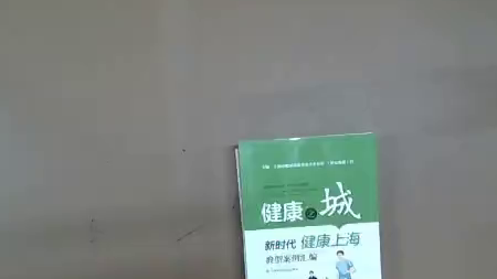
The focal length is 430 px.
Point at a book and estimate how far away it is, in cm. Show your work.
Pixel: (308, 196)
Endpoints: (243, 234), (378, 227)
Size in the image = sqrt((378 - 243)^2 + (234 - 227)^2) = 135 px
True size: about 17.3 cm
Depth = focal length * true size / size in the image = 430 * 17.3 / 135 = 55.1 cm
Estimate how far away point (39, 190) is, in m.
0.57
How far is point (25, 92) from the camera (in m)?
0.57
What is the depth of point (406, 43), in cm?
57.5
